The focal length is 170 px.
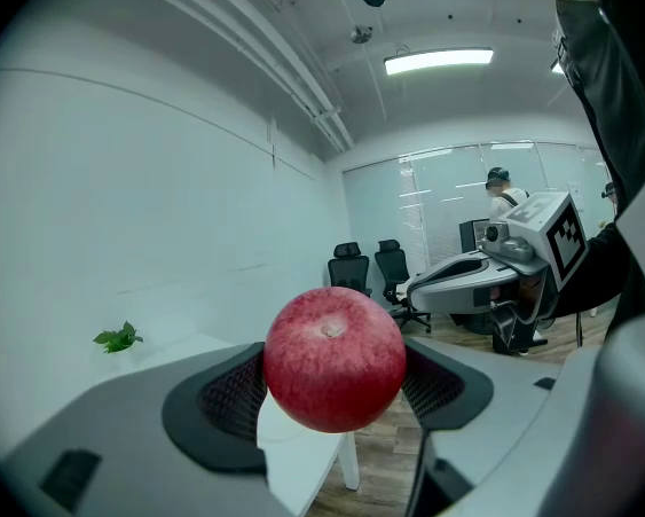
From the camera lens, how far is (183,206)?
31.77 inches

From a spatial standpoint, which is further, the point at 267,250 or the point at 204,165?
the point at 267,250

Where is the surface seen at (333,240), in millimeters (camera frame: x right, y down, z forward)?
(184, -297, 2762)

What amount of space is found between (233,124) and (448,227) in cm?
281.0

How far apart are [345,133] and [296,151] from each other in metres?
0.820

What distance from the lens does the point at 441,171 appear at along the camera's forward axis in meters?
2.085

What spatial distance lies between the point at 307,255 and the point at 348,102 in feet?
9.441

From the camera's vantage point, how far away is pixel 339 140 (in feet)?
7.767

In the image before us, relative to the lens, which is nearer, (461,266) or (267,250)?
(461,266)

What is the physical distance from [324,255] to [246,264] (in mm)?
1340

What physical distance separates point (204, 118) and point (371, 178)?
232.0 cm

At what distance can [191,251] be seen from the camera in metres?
0.848

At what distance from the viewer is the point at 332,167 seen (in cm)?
274.3

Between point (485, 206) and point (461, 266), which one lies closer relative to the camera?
point (461, 266)

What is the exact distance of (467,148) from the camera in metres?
1.858

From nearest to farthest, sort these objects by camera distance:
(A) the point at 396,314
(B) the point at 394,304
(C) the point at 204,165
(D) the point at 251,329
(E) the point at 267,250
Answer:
(C) the point at 204,165 → (D) the point at 251,329 → (E) the point at 267,250 → (B) the point at 394,304 → (A) the point at 396,314

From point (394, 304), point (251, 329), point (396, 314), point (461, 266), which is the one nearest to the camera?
point (461, 266)

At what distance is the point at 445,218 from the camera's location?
213.8 cm

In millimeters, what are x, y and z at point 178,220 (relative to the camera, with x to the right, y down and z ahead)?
(-784, -206, 777)

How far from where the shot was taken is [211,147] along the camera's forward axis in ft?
3.109

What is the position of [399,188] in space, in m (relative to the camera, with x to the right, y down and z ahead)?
(1.159, -1.069, 2.378)

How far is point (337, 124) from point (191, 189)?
77.33 inches

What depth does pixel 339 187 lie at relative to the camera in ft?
8.934
